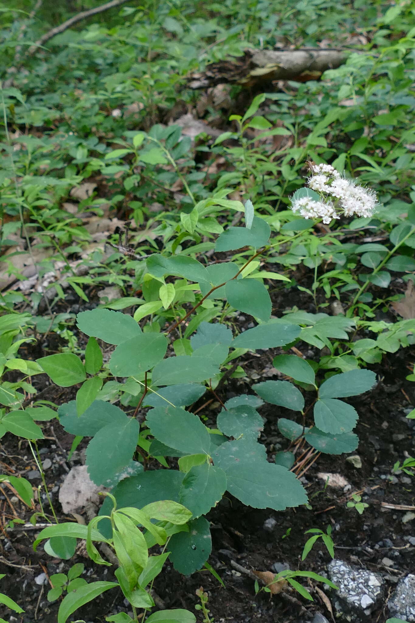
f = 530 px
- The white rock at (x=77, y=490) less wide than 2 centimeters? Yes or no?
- no
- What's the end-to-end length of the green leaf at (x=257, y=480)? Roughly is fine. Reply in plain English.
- About 6 centimeters, I think.
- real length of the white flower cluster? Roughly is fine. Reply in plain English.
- Estimated 6 centimeters.
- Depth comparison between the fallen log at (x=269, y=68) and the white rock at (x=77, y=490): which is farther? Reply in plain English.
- It's the fallen log.
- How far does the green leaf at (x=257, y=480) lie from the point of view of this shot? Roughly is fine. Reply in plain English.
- Its depth is about 32 centimeters.
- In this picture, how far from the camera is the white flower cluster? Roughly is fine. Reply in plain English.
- Depth: 38 centimeters.
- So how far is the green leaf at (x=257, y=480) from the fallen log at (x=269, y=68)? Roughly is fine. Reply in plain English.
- Approximately 71 centimeters.
